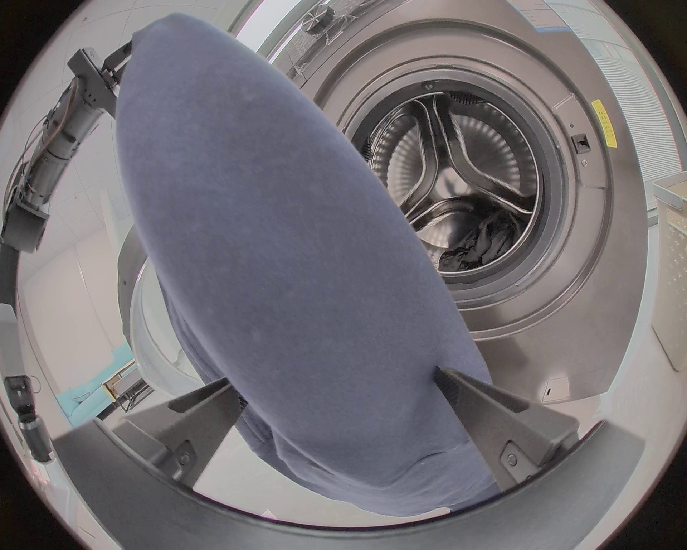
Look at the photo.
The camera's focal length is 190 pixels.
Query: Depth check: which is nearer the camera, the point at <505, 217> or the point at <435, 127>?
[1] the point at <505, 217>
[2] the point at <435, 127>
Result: [1] the point at <505, 217>
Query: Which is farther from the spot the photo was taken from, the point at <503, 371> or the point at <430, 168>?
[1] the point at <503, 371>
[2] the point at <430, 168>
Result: [2] the point at <430, 168>
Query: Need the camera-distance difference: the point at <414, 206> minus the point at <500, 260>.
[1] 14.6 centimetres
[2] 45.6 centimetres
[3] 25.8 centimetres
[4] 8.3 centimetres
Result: [3] 25.8 centimetres
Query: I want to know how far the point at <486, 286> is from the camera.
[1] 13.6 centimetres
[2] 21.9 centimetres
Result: [2] 21.9 centimetres
